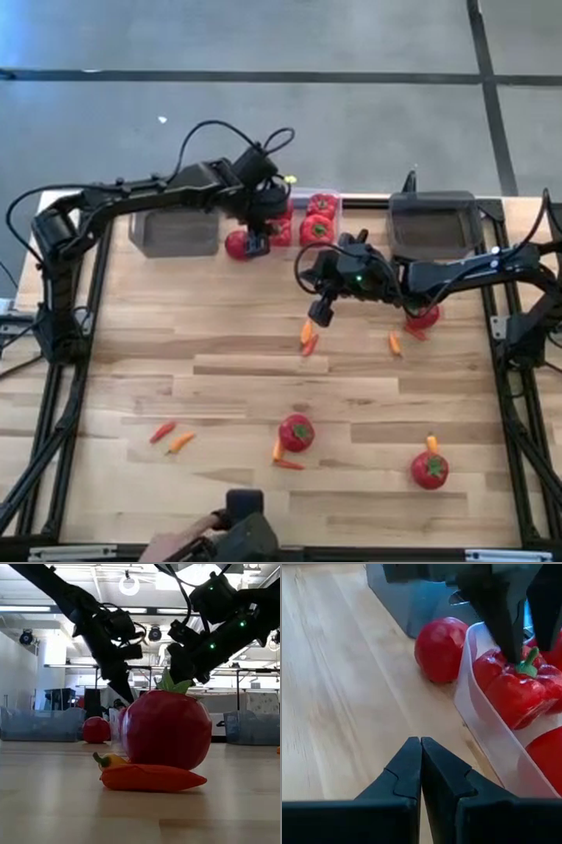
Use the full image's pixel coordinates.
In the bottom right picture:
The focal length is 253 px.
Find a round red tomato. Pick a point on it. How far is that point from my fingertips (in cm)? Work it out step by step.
Where the fingertips would meet: pixel (424, 748), depth ≈ 10.9 cm
Round red tomato: pixel (441, 648), depth ≈ 25.0 cm
Ahead = object depth − fingertip depth = 25.0 − 10.9 = 14.1 cm
Right of the fingertips ≈ 3.1 cm
Down from the fingertips ≈ -7.5 cm
Total distance = √(ahead² + right² + down²) = √(14.1² + 3.1² + (-7.5)²) = 16.3 cm
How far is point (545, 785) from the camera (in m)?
0.162
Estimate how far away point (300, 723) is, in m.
0.237
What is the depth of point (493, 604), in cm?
16.0
